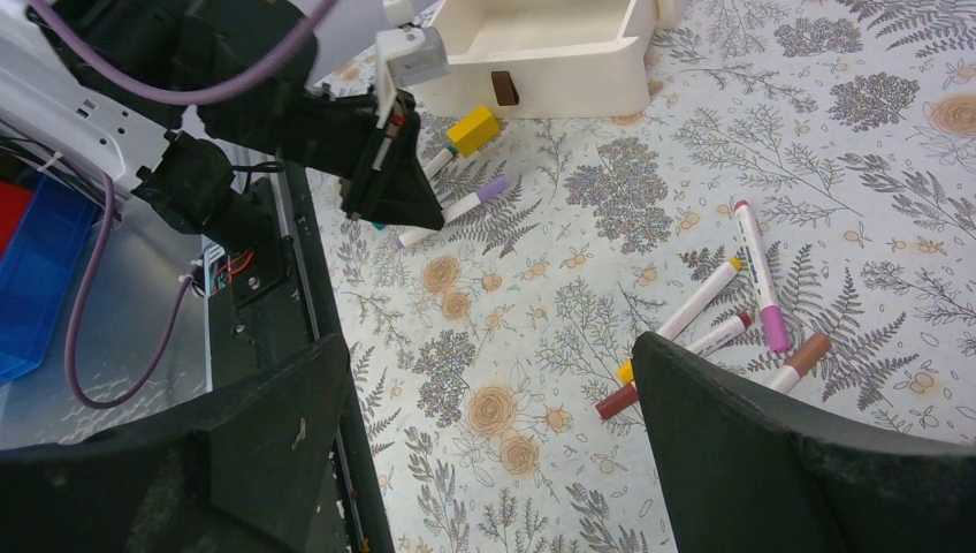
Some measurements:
Compared with the yellow block located at (475, 129), does the brown end cap located at (815, 348) have more room between it and the photo's bottom edge? Answer: No
Scanning the gripper right-to-left across the camera view, does it line up with the brown end cap located at (815, 348) before or after crossing where it is now? Answer: Before
With fake shallow focus locked on the nearest part of the scene, which of the yellow block located at (475, 129) or the brown end cap located at (815, 348) would look crisper? Answer: The brown end cap
Trading the positions of the yellow block located at (475, 129) and the brown end cap located at (815, 348), which of them, the brown end cap located at (815, 348) or the yellow block located at (475, 129), moves to the left? Answer: The brown end cap
